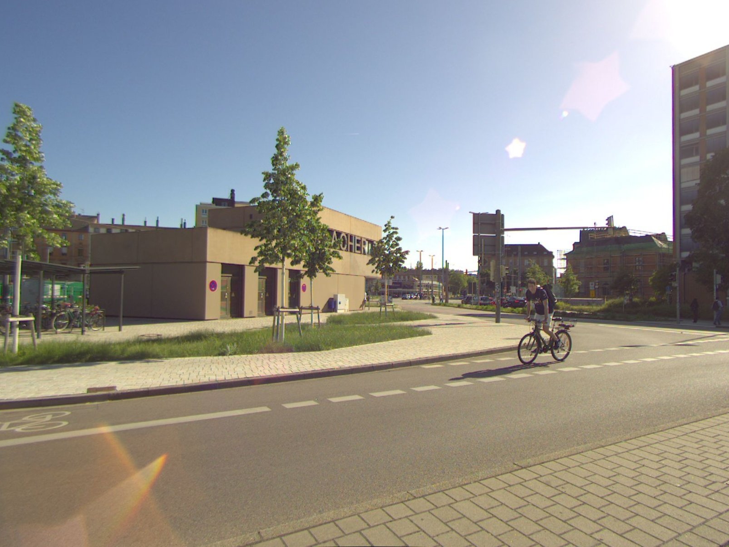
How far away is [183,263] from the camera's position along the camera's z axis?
23.3 meters

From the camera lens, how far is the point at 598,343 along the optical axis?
12654 mm

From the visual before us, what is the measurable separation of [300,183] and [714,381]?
10.7m

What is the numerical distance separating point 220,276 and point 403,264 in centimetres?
1008

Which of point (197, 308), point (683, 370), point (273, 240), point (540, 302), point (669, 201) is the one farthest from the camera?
point (669, 201)

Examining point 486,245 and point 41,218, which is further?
point 486,245

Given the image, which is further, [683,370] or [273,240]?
[273,240]

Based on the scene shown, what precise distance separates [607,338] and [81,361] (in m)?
14.7

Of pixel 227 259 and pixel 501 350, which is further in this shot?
pixel 227 259

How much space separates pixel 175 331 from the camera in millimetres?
16841

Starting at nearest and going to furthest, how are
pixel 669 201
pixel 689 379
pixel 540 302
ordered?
pixel 689 379, pixel 540 302, pixel 669 201

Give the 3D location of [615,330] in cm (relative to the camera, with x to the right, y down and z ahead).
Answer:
(984, 213, 1734)

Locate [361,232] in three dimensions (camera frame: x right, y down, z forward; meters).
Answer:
(-0.21, -3.47, 39.13)

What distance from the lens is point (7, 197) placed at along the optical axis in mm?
10320

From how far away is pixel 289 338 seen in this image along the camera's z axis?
456 inches

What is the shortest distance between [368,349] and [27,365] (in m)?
6.93

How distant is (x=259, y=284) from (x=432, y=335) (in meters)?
15.1

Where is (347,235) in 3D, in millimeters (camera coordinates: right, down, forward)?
(-1344, -2995, 36855)

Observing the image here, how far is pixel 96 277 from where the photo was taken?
2614cm

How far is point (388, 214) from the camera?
25951 mm

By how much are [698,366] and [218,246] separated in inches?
822

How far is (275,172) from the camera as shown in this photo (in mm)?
12697

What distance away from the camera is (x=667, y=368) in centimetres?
813
